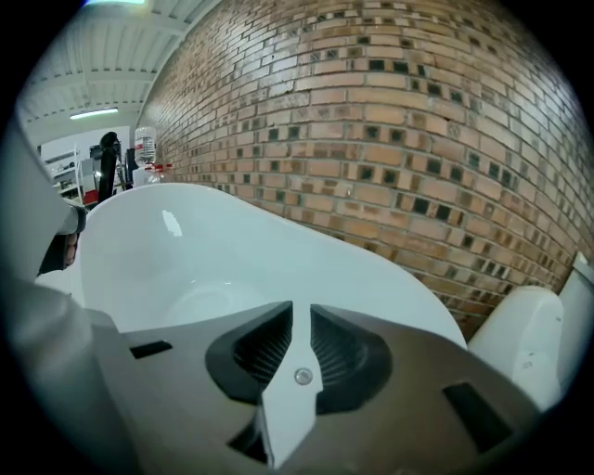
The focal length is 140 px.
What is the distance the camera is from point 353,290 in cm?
42.6

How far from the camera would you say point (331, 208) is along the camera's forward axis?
1.519ft

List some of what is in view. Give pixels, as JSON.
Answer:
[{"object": "brick wall", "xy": [398, 111]}]

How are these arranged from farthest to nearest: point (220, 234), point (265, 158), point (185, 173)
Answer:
1. point (185, 173)
2. point (220, 234)
3. point (265, 158)

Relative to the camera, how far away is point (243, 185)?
0.617 metres

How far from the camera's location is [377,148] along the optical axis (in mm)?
332

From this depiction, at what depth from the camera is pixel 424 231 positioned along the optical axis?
340 mm

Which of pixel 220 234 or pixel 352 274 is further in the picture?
pixel 220 234

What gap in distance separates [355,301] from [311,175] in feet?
1.471

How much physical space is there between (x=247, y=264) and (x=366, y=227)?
53.1cm

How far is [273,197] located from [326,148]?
0.277 m

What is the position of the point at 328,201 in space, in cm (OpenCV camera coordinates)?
(10.0, -11.0, 46.2)

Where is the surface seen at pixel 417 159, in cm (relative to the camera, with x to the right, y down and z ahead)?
(32.7, -20.7, 28.9)

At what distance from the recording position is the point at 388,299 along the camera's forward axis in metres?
0.347

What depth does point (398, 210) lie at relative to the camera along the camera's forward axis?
36.3 centimetres

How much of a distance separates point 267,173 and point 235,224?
281 millimetres

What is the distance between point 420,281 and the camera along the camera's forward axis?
1.267ft

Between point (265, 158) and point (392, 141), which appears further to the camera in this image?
point (265, 158)
